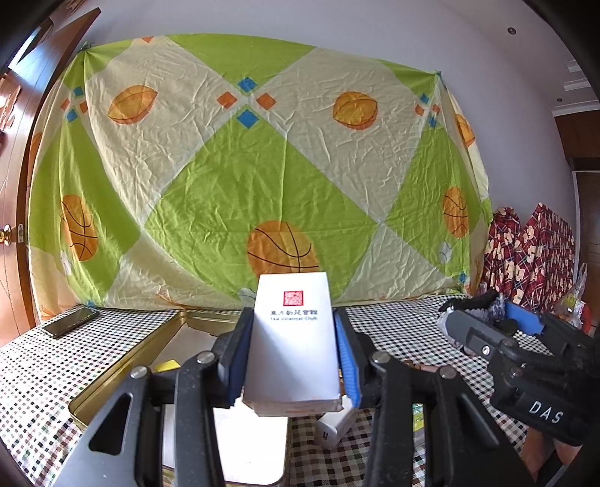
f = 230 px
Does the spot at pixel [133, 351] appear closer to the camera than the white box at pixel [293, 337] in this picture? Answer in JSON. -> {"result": false}
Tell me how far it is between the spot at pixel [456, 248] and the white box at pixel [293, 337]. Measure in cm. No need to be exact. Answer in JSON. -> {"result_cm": 69}
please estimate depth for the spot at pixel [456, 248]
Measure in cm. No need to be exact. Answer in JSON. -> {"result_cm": 58}
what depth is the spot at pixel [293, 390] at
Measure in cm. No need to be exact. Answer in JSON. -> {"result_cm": 8}
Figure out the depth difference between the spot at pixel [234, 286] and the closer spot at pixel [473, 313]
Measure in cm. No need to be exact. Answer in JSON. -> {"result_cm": 37}
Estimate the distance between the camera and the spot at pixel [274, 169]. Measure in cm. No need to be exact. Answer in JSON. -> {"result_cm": 45}
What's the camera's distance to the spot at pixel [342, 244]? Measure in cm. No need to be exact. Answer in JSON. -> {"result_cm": 50}
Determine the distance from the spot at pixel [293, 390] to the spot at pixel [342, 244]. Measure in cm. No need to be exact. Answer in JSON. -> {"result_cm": 45}
